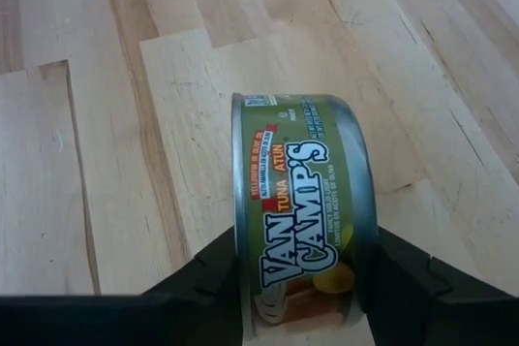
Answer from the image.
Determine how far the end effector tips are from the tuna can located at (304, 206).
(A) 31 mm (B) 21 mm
(A) 31 mm
